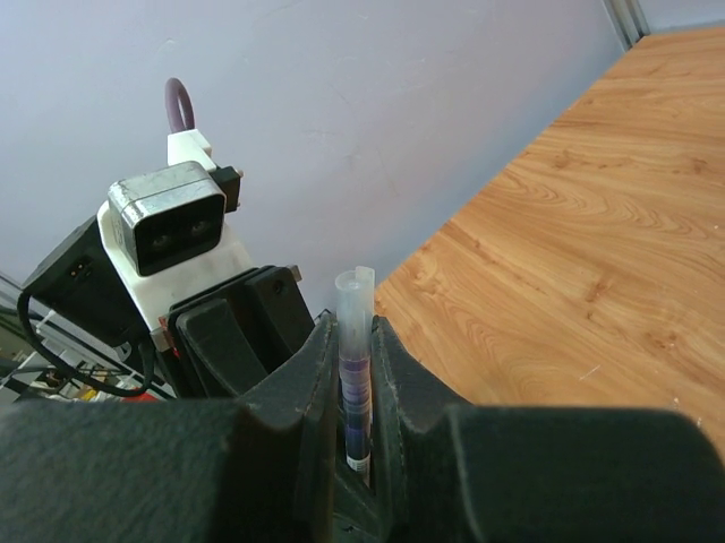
In this image, the depth of point (223, 234) is roughly 22.1 centimeters.
The camera sees point (401, 519) at a depth of 6.9 centimeters.
Measured from the camera, the closer of point (70, 18) and point (118, 188) is point (118, 188).
The 3D distance between point (708, 367) and point (401, 519) comes to 38.1 centimeters.
The photo places point (247, 155) at a depth of 68.2 centimeters.
Seen from the camera, point (653, 93) lies at a depth of 60.4 centimeters.
